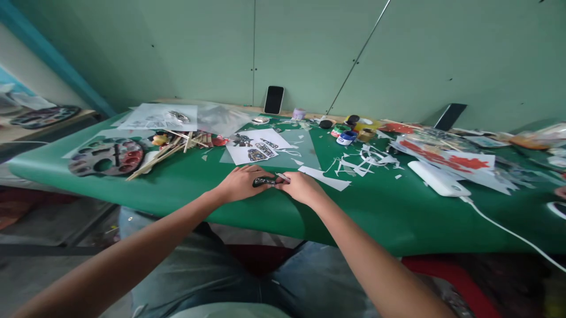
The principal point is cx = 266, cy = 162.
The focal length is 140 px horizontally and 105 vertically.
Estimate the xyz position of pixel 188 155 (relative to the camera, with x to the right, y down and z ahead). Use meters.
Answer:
(-0.233, -0.026, 0.430)

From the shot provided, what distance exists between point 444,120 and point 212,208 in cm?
116.7

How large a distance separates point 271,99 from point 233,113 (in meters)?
0.200

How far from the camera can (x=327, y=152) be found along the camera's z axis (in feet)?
1.630

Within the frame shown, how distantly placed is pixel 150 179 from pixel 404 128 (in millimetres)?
1004

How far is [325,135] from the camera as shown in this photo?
59.5 cm

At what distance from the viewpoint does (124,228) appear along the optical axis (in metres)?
0.373

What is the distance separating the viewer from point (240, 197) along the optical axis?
29.7 centimetres

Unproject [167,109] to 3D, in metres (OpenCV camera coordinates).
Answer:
(-0.407, -0.287, 0.590)

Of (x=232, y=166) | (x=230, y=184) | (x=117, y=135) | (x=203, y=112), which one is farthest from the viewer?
(x=203, y=112)

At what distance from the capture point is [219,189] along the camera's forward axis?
28.8 centimetres

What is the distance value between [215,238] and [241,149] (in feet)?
1.178

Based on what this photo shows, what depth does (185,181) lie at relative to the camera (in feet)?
1.168

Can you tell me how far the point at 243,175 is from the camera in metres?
0.320

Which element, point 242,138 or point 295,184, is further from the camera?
point 242,138

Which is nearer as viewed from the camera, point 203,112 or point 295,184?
point 295,184

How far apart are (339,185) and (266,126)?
1.331ft

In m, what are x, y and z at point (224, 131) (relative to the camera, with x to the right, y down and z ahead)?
(-0.154, -0.151, 0.529)

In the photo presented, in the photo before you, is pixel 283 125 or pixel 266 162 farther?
pixel 283 125

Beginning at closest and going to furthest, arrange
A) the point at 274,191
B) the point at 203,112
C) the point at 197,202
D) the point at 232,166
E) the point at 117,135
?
1. the point at 197,202
2. the point at 274,191
3. the point at 232,166
4. the point at 117,135
5. the point at 203,112

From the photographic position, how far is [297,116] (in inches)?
25.47

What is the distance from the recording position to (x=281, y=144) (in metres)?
0.501

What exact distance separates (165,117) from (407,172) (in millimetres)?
883
